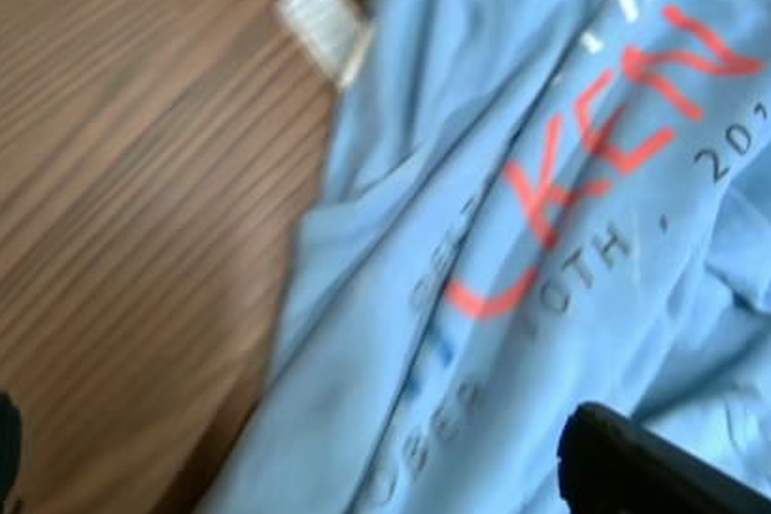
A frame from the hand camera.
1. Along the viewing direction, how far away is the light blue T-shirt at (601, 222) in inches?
That's 10.6 in.
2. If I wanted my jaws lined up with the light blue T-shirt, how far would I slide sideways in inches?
Roughly 5.3 in to the right for the light blue T-shirt.
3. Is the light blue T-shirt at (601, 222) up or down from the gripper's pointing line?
In the tool frame, pointing straight at the light blue T-shirt at (601, 222) requires the gripper to move down.
